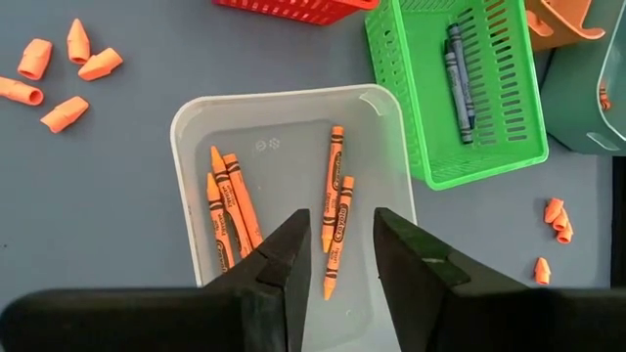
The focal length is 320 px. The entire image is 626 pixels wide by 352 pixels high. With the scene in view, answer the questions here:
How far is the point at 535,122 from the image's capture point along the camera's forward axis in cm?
23.4

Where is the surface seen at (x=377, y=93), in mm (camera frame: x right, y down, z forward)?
(39, -49, 186)

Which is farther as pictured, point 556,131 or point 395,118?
point 556,131

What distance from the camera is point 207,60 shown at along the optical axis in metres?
0.22

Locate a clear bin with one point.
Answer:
(186, 127)

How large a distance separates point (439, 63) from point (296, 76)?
0.13m

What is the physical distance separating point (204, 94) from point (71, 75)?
0.254 feet

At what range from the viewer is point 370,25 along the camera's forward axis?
0.24 m

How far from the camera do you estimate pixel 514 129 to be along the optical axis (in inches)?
9.80

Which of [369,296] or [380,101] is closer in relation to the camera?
[380,101]

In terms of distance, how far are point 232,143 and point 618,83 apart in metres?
0.40

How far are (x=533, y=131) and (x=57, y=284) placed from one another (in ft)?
1.10

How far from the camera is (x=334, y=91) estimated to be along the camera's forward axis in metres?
0.17

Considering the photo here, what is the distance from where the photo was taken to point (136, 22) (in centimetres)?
20.3

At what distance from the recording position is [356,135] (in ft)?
0.79

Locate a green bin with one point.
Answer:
[392,88]

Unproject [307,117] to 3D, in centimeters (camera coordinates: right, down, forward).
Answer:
(-0.2, -4.2, 22.4)

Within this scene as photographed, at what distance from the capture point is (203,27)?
215 mm
